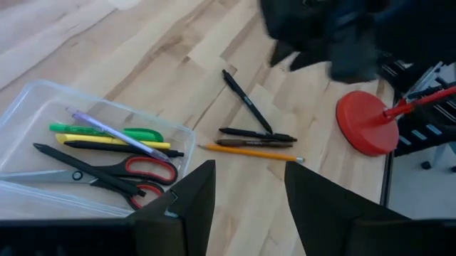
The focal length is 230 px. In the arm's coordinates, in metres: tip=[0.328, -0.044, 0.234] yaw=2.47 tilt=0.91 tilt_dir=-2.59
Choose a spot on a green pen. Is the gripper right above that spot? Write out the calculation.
Green pen: at (140, 134)
Where the gripper would land: (167, 221)
Error right in the image ≈ -0.053 m
Error up in the image ≈ 0.110 m
Image right, in the arm's axes = (cos(yaw), sin(yaw)) = (cos(2.47), sin(2.47)) = (-0.783, 0.622)
Image up, in the arm's axes = (-sin(yaw), cos(yaw)) = (-0.622, -0.783)
Move = error right · image right + error up · image up = -0.053 · (-0.783, 0.622) + 0.110 · (-0.622, -0.783) = (-0.027, -0.119) m
New position = tip + move = (0.328, -0.044) + (-0.027, -0.119) = (0.301, -0.163) m
Distance to move = √((-0.027)² + (-0.119)²) = 0.122 m
Lined up (within 0.02 m)? 0.122 ≥ 0.02, so no
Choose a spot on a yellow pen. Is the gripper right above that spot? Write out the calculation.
Yellow pen: at (64, 137)
Where the gripper would land: (167, 221)
Error right in the image ≈ -0.138 m
Error up in the image ≈ 0.091 m
Image right, in the arm's axes = (cos(yaw), sin(yaw)) = (cos(2.47), sin(2.47)) = (-0.783, 0.622)
Image up, in the arm's axes = (-sin(yaw), cos(yaw)) = (-0.622, -0.783)
Move = error right · image right + error up · image up = -0.138 · (-0.783, 0.622) + 0.091 · (-0.622, -0.783) = (0.051, -0.157) m
New position = tip + move = (0.328, -0.044) + (0.051, -0.157) = (0.379, -0.201) m
Distance to move = √(0.051² + (-0.157)²) = 0.165 m
Lined up (within 0.02 m)? 0.165 ≥ 0.02, so no
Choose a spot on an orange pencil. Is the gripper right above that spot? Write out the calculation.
Orange pencil: at (233, 150)
Where the gripper would land: (167, 221)
Error right in the image ≈ 0.087 m
Error up in the image ≈ 0.109 m
Image right, in the arm's axes = (cos(yaw), sin(yaw)) = (cos(2.47), sin(2.47)) = (-0.783, 0.622)
Image up, in the arm's axes = (-sin(yaw), cos(yaw)) = (-0.622, -0.783)
Move = error right · image right + error up · image up = 0.087 · (-0.783, 0.622) + 0.109 · (-0.622, -0.783) = (-0.136, -0.031) m
New position = tip + move = (0.328, -0.044) + (-0.136, -0.031) = (0.192, -0.075) m
Distance to move = √((-0.136)² + (-0.031)²) = 0.139 m
Lined up (within 0.02 m)? 0.139 ≥ 0.02, so no
